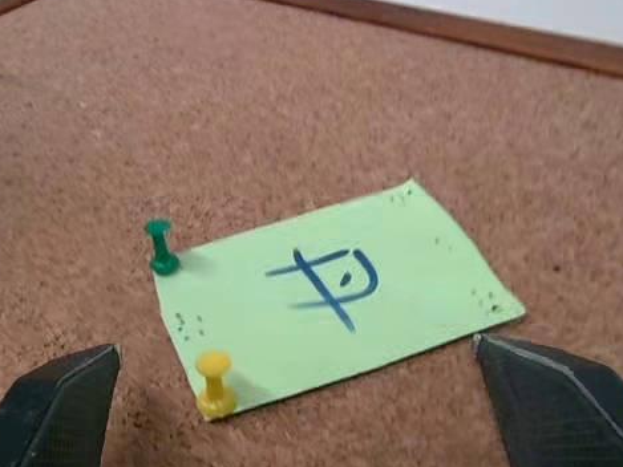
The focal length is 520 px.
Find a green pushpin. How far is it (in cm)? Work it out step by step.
Location: (162, 247)
Edges: (158, 220), (167, 275)
Size in pixels = sqrt((167 - 158)^2 + (275 - 220)^2) = 56 px
Real size: about 1.4 cm
Distance from the camera = focal length * real size / size in pixels = 520 * 1.4 / 56 = 13.0 cm
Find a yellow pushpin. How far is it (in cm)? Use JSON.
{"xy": [214, 382], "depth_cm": 10.2}
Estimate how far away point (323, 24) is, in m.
0.219
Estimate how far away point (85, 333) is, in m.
0.125
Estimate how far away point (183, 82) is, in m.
0.201
